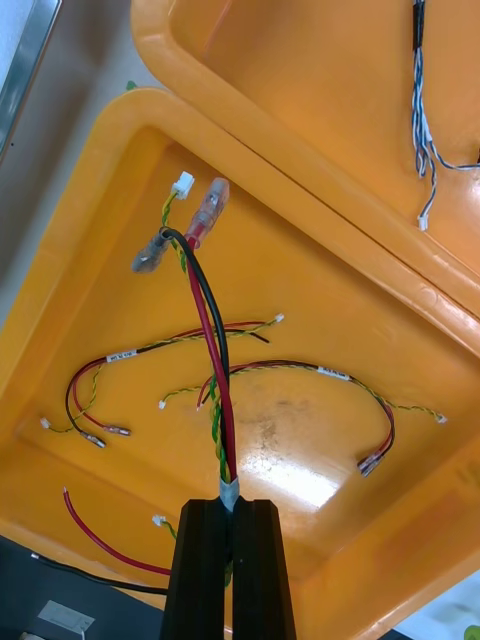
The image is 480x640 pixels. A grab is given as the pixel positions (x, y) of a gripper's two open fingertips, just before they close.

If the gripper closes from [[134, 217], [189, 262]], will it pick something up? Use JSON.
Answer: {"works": true}

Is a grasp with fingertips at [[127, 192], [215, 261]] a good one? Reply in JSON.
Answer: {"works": true}

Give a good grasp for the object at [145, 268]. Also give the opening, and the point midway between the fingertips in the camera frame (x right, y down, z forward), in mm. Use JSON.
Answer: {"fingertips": [[131, 217], [189, 270]], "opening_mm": 32, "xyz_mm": [-29, -31, 164]}

